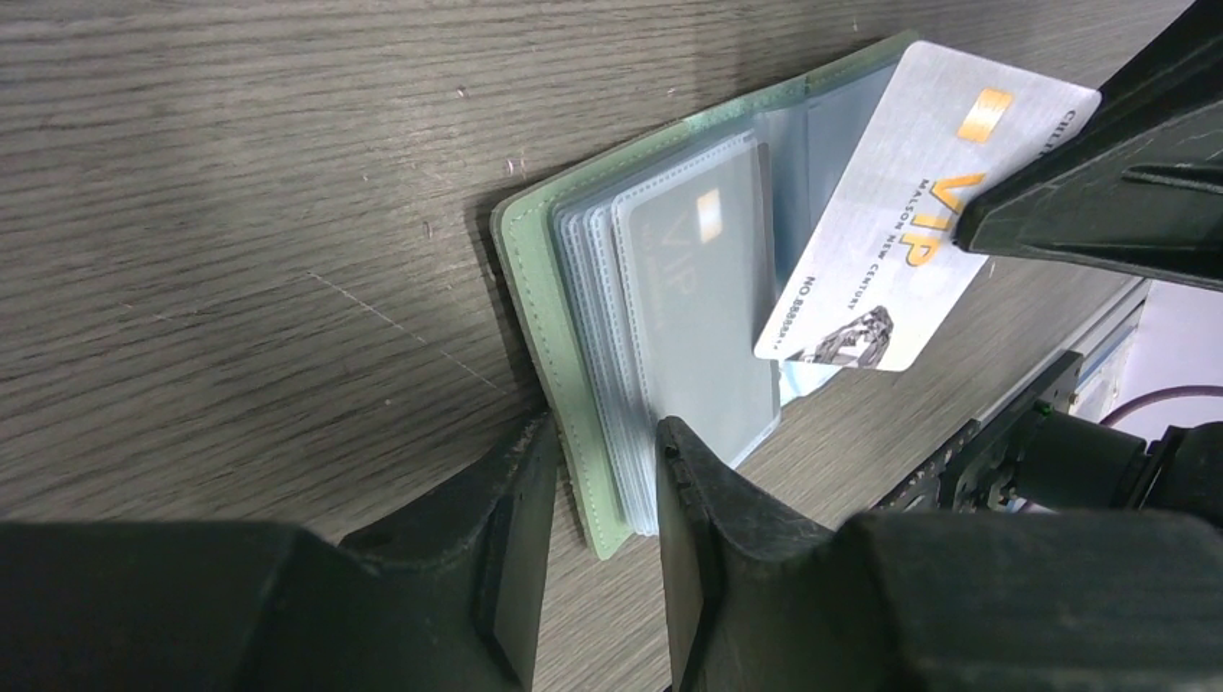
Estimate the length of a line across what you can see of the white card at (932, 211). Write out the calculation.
True span: about 8.4 cm
Edge pixels: (854, 365), (1007, 66)
Span in the image = sqrt((1007 - 854)^2 + (365 - 66)^2) = 336 px
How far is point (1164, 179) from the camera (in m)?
0.143
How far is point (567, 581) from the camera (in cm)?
17.5
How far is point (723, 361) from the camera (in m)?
0.165
